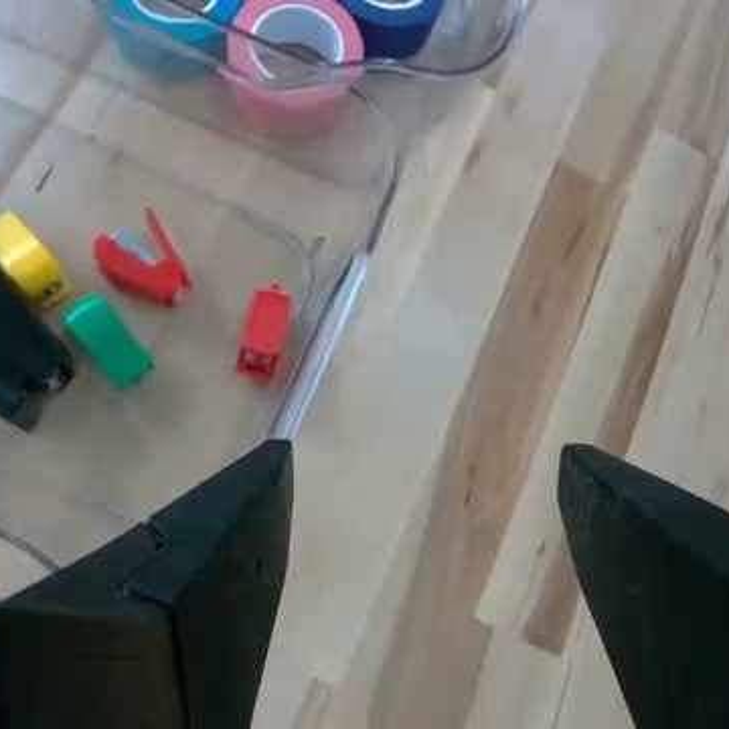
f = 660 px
**Question:** For the tape at (156, 49) to be deleted by the crop, which half of the frame should be trimmed off, left or right?
**Answer:** left

**Question:** Starting at the middle of the photo, does the path to the tape at (156, 49) head towards or away from the left border?
**Answer:** towards

